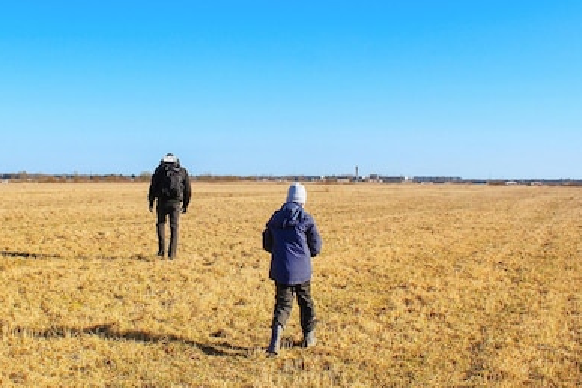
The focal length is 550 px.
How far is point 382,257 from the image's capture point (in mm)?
15447

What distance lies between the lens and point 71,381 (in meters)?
6.00

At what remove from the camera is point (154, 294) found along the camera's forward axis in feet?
33.8

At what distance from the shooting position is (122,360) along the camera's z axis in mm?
6779

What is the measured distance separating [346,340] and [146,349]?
9.15ft

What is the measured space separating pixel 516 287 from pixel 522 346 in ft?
14.6

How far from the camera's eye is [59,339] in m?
7.41

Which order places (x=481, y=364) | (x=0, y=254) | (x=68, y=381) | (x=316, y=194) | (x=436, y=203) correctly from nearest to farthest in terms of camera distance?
(x=68, y=381) → (x=481, y=364) → (x=0, y=254) → (x=436, y=203) → (x=316, y=194)

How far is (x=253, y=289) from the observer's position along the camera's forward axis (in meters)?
11.1

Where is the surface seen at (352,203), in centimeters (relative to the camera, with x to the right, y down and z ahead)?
(476, 80, 4386)

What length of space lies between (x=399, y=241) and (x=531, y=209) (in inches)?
939

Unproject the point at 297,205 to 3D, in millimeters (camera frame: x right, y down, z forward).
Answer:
(68, 152, 7221)

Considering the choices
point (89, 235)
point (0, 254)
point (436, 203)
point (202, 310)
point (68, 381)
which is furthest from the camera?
point (436, 203)

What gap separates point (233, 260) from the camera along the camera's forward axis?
47.6 ft

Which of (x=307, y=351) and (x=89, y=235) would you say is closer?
(x=307, y=351)

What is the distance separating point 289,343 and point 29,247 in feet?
35.9

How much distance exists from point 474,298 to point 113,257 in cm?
890

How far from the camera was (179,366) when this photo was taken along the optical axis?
6678 millimetres

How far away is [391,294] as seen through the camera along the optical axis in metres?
11.1

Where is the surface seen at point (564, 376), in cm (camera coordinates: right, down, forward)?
(326, 220, 690)

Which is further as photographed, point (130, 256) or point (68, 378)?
point (130, 256)

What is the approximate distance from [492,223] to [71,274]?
21326 millimetres

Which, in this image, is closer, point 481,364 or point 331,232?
point 481,364
